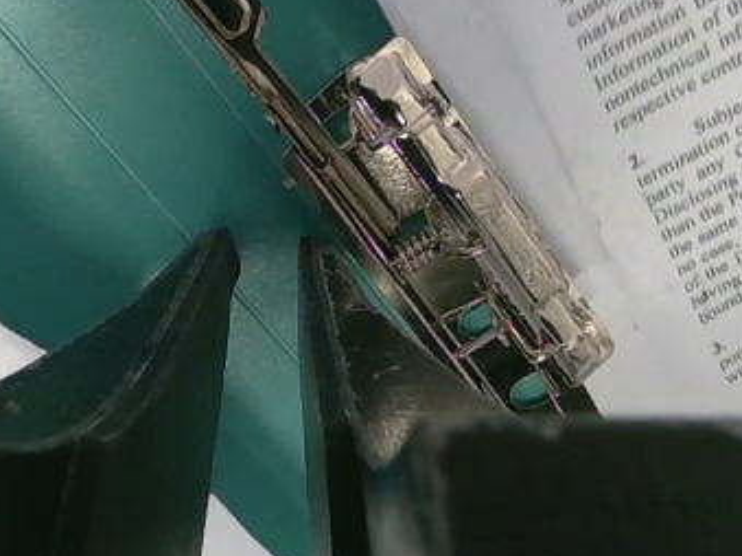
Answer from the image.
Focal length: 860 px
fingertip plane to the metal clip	10 mm
